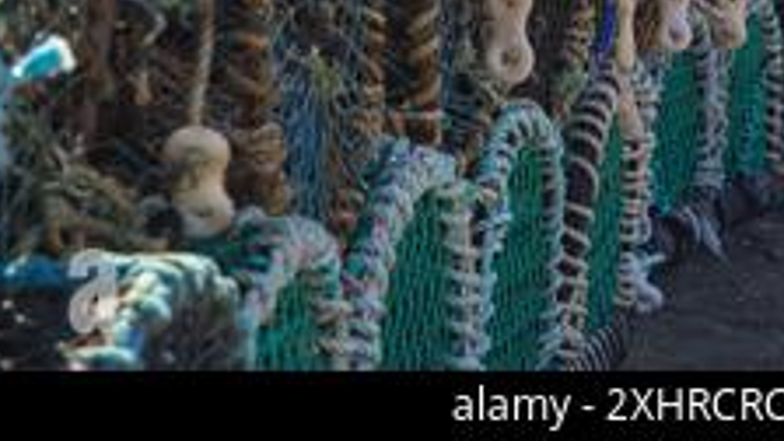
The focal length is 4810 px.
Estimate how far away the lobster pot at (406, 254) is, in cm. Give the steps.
Edges: (404, 140), (412, 369)
Real span ≈ 26.9 cm
Span in pixels = √((412 − 404)² + (369 − 140)²) = 229 px
Depth = focal length × real span ÷ span in pixels = 4810 × 26.9 ÷ 229 = 565.0 cm
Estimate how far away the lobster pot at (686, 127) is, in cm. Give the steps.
Edges: (694, 47), (686, 201)
Real span ≈ 27.4 cm
Span in pixels = √((694 − 686)² + (201 − 47)²) = 154 px
Depth = focal length × real span ÷ span in pixels = 4810 × 27.4 ÷ 154 = 855.8 cm
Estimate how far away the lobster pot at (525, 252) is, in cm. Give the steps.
Edges: (518, 101), (518, 370)
Real span ≈ 36.3 cm
Span in pixels = 370 − 101 = 269 px
Depth = focal length × real span ÷ span in pixels = 4810 × 36.3 ÷ 269 = 649.1 cm
